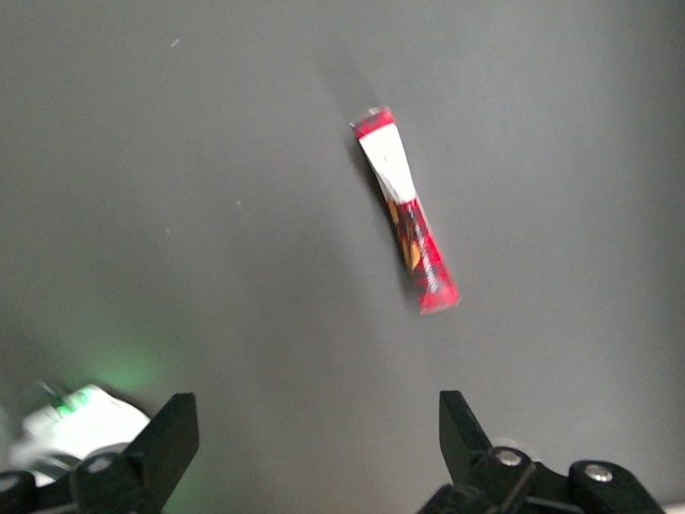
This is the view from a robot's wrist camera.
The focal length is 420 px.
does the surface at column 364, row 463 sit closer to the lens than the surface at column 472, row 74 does no
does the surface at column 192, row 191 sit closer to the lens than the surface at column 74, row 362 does yes
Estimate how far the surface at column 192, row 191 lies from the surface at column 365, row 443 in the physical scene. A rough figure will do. 43 cm
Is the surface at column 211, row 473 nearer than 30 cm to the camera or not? no
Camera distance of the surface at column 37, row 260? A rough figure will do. 62 cm
